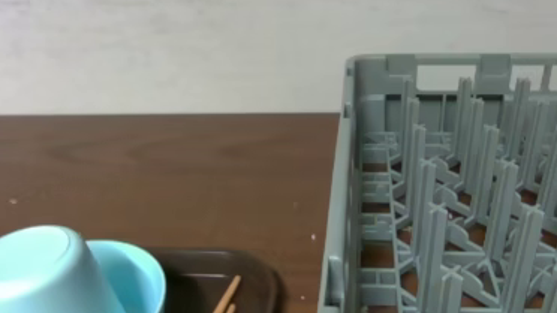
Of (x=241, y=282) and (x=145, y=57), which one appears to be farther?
(x=145, y=57)

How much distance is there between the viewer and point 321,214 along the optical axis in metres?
0.423

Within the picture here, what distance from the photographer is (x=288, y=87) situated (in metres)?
0.604

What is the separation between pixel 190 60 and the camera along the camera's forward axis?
1.995 ft

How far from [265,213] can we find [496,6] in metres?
0.347

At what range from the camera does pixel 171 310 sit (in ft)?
1.094

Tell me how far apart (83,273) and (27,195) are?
267 mm

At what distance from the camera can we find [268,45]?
586 mm

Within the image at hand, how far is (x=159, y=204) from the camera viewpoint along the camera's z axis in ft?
1.507

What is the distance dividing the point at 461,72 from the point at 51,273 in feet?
1.376

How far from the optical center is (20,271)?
0.822ft

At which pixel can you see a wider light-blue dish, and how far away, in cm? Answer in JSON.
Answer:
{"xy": [132, 312], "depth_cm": 31.4}

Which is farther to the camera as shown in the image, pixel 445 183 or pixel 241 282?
pixel 445 183

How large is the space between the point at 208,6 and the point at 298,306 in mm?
379

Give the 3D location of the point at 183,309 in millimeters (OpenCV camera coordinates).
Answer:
(-63, 104, 334)

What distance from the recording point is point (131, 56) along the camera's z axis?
2.028ft

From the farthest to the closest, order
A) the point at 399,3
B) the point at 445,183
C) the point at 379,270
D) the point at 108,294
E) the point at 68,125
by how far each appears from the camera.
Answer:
the point at 68,125 > the point at 399,3 > the point at 445,183 > the point at 379,270 > the point at 108,294

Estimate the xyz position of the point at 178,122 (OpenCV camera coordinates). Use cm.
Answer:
(-12.0, -4.1, 62.0)
